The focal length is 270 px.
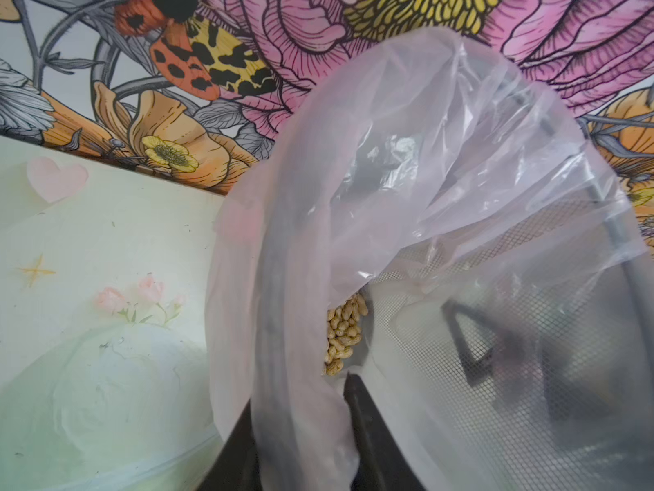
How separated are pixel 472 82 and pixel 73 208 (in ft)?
1.236

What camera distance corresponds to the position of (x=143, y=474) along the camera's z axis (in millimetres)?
260

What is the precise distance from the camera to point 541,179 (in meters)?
0.204

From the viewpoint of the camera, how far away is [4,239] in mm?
247

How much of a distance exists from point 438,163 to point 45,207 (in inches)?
14.60

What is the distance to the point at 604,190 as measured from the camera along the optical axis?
0.199 m

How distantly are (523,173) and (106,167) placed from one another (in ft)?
1.334

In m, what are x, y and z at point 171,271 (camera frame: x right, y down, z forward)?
(-0.181, 0.028, 0.312)

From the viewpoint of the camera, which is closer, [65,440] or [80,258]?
[65,440]

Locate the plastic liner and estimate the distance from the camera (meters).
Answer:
[417,148], 0.155 meters

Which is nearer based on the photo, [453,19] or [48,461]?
[453,19]

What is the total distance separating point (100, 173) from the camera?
297 mm

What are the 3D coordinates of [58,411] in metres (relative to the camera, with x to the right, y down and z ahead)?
(-0.244, 0.141, 0.240)

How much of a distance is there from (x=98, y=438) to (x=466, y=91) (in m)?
0.397

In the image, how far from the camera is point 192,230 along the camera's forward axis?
0.332 meters

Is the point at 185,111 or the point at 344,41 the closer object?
the point at 344,41

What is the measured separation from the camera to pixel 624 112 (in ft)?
0.760

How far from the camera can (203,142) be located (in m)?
0.273
